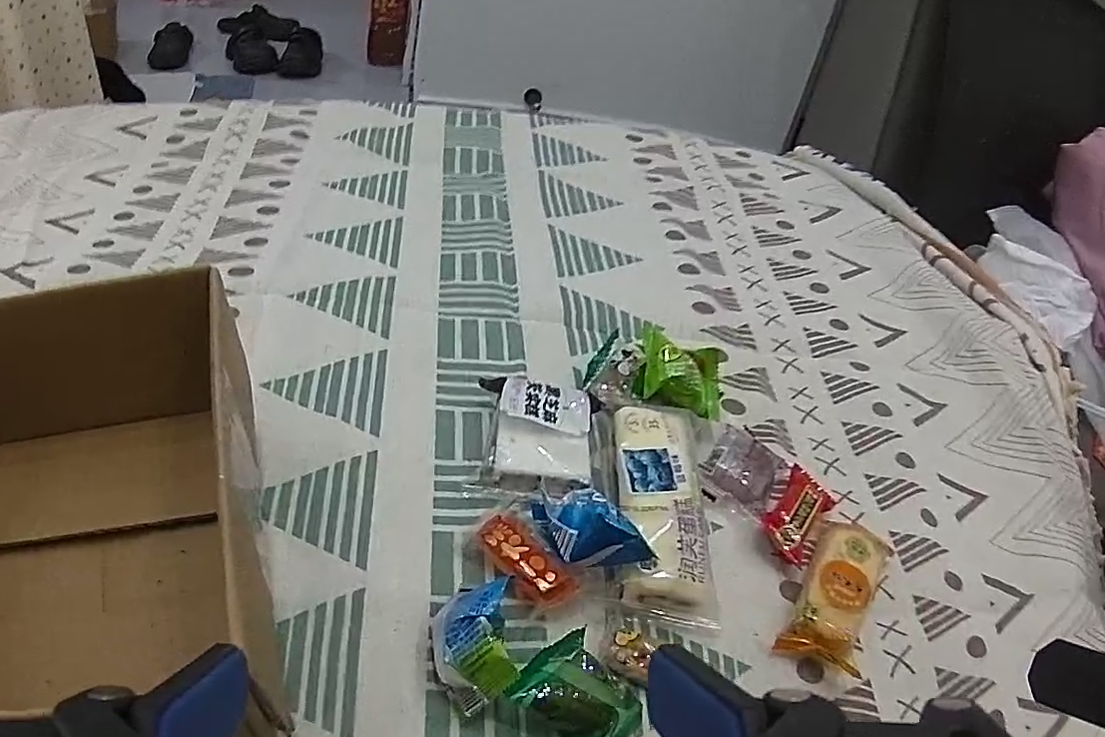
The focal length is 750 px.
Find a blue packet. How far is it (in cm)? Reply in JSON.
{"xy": [592, 534], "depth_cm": 30.8}
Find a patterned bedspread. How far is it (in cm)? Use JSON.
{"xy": [397, 255], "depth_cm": 50.0}
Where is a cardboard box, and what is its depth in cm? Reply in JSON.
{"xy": [59, 525], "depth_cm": 31.8}
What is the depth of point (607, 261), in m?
0.52
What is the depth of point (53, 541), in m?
0.32
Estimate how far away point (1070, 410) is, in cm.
45.7
